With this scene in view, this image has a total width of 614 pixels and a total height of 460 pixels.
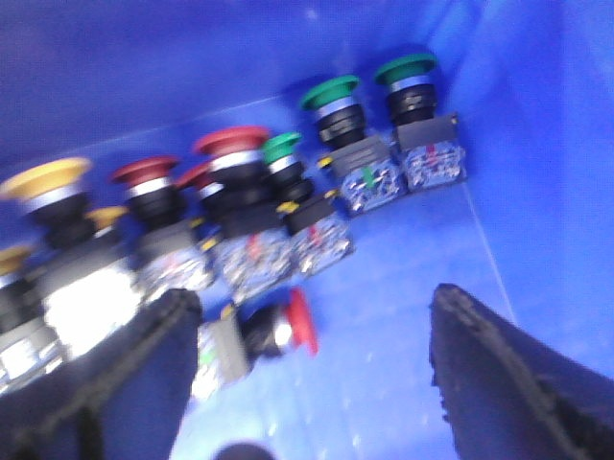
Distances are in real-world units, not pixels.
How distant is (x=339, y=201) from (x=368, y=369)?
9.9cm

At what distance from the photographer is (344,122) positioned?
265mm

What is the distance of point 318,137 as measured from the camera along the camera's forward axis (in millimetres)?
273

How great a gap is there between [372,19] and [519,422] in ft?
0.685

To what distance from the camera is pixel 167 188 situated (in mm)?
258

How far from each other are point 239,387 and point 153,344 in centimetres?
19.6

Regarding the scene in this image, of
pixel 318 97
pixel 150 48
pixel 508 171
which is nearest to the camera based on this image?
pixel 150 48

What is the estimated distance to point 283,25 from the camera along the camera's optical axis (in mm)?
219

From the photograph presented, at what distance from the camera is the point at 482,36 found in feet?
0.768

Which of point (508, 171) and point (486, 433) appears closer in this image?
point (486, 433)

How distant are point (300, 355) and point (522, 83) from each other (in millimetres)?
183

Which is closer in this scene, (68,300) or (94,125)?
(68,300)

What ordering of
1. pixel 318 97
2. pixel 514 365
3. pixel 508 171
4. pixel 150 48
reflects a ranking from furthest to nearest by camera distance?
pixel 318 97, pixel 508 171, pixel 150 48, pixel 514 365

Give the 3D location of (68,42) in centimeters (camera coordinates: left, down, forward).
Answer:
(9.3, -6.5, 18.5)

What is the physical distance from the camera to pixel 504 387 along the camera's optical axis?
8.0 centimetres

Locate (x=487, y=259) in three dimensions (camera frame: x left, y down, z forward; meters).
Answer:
(-0.110, 0.031, 0.288)

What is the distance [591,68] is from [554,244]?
3.49 inches

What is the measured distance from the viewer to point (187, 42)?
0.687ft

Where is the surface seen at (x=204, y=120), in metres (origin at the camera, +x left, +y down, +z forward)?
(0.063, -0.054, 0.289)

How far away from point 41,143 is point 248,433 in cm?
19.8

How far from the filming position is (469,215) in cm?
29.2

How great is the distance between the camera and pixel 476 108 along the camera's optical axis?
0.258 meters
